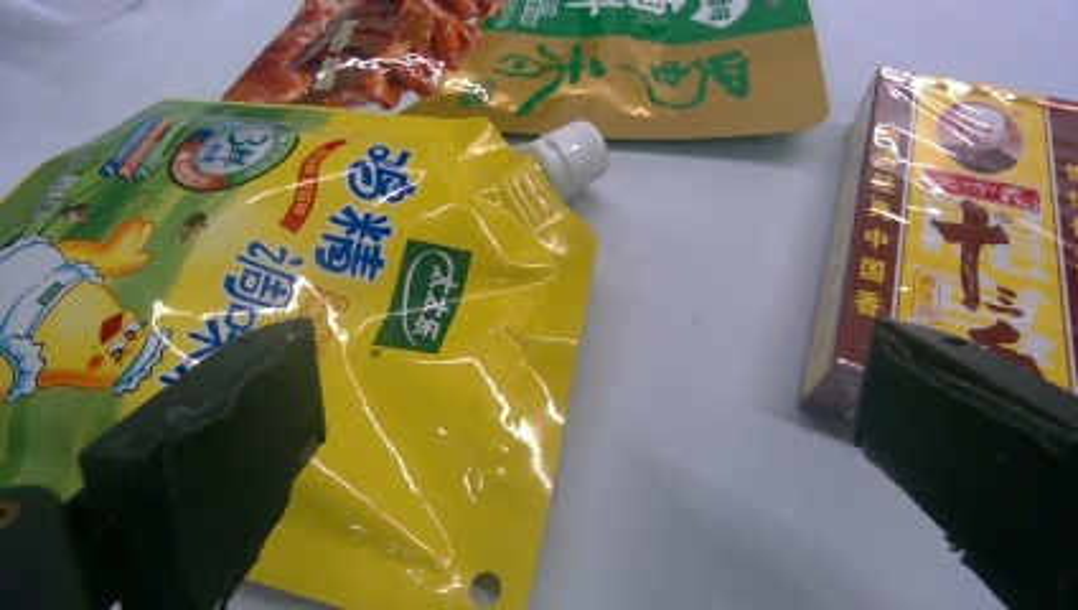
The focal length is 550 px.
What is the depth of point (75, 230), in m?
0.164
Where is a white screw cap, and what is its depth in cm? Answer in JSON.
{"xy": [568, 151], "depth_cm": 16.9}
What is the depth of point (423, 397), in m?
0.138
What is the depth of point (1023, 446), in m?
0.061
